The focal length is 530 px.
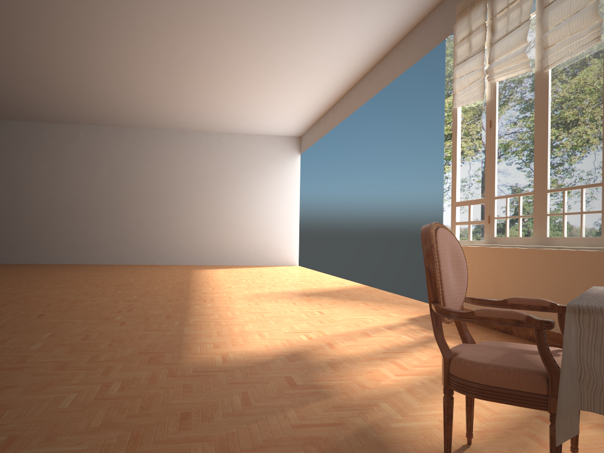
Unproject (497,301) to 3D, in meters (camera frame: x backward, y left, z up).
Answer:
(-2.25, -0.83, -0.32)

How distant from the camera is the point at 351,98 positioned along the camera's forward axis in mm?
11061

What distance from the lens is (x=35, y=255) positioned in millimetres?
14983

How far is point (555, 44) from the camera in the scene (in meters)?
4.52

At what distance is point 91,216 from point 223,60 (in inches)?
310

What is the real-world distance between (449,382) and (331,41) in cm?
744

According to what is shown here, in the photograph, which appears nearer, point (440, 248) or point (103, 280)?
point (440, 248)

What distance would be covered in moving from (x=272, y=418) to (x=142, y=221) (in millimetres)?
13850

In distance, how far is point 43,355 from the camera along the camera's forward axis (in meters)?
3.72

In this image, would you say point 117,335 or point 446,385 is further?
point 117,335

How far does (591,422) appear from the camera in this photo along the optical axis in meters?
2.52

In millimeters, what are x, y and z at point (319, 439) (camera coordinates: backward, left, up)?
(-2249, -74, -906)

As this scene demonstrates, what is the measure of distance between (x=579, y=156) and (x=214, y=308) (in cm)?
414

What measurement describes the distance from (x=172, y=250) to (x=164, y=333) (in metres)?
11.4

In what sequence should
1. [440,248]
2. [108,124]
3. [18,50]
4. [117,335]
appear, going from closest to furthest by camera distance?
[440,248] < [117,335] < [18,50] < [108,124]

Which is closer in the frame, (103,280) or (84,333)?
(84,333)

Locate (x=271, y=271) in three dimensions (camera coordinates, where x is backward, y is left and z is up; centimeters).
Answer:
(-1360, 78, -114)

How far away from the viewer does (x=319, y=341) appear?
14.5 feet

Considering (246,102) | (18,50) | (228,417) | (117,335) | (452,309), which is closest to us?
(452,309)

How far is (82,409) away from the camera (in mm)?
2586

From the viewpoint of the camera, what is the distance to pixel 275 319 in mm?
5537

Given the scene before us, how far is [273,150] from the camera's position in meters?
16.3

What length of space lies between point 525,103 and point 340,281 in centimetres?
628
